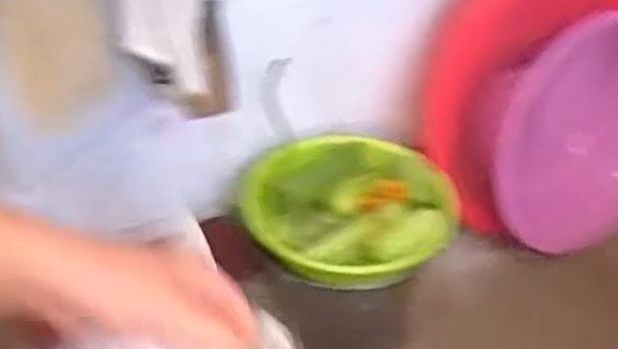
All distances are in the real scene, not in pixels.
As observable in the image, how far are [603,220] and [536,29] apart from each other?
42.0 centimetres

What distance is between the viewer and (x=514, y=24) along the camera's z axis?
157.8 cm

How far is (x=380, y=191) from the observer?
1449mm

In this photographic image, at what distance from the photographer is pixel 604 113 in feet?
5.528

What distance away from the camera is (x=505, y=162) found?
5.537ft

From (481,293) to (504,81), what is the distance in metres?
0.407

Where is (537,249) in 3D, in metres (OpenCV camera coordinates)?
(0.448, 0.145, 1.711)

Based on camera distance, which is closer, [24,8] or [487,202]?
[24,8]

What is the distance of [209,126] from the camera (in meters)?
1.484

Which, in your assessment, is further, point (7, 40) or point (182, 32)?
point (182, 32)

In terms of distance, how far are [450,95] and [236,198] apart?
45.0cm

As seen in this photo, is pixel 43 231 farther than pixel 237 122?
No

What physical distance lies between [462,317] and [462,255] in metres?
0.129

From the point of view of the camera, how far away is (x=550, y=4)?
5.139 ft

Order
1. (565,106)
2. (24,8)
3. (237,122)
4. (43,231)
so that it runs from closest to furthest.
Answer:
(43,231)
(24,8)
(237,122)
(565,106)

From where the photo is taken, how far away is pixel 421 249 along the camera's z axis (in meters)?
1.334

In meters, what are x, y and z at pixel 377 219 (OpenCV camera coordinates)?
(0.110, 0.072, 1.389)

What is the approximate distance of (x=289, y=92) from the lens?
4.996ft

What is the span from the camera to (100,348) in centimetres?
44.9

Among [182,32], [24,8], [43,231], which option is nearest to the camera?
[43,231]

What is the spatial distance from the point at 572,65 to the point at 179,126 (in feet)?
2.445

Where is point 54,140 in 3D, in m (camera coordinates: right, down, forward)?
(-0.450, -0.060, 1.492)

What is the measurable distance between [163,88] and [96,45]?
27.4 cm
